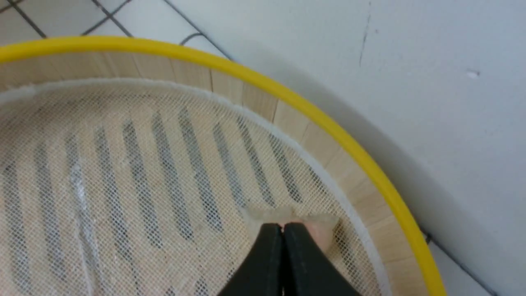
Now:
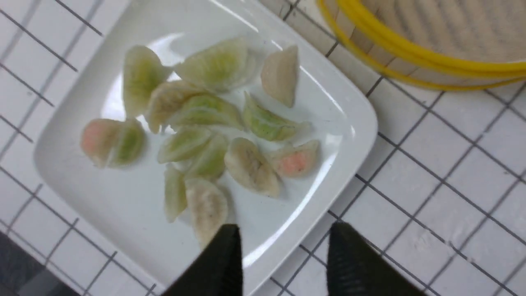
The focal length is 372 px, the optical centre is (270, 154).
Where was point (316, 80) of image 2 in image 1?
out of view
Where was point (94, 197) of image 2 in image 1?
out of view
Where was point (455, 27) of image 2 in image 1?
out of view
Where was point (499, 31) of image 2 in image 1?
out of view
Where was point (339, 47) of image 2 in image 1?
out of view
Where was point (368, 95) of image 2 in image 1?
out of view
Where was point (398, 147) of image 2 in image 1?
out of view
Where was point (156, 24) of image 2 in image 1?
out of view
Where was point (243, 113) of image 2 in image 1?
out of view
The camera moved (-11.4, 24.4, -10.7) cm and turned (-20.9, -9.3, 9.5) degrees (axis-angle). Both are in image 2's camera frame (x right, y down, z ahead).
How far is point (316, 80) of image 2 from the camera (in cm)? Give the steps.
In image 1: out of view, so can't triangulate
Depth ~ 31.2 cm
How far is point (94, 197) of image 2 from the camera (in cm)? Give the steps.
In image 1: out of view, so can't triangulate
Depth ~ 34.8 cm
